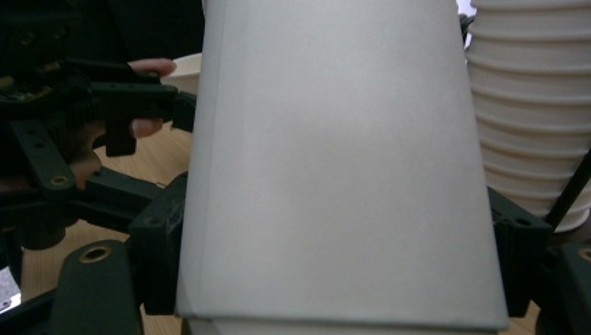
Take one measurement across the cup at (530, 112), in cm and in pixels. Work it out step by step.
Actual span ≈ 1.5 cm
Endpoints: (528, 130), (532, 101)
Apparent span = √((532 - 528)² + (130 - 101)²) = 29 px
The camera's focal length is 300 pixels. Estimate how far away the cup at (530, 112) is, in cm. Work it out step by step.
Depth = focal length × actual span / apparent span = 300 × 1.5 / 29 = 15.5 cm
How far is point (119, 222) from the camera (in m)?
0.112
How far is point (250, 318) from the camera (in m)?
0.053
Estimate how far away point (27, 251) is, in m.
0.265
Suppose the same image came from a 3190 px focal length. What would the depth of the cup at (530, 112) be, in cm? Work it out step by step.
Depth = focal length × actual span / apparent span = 3190 × 1.5 / 29 = 165.0 cm
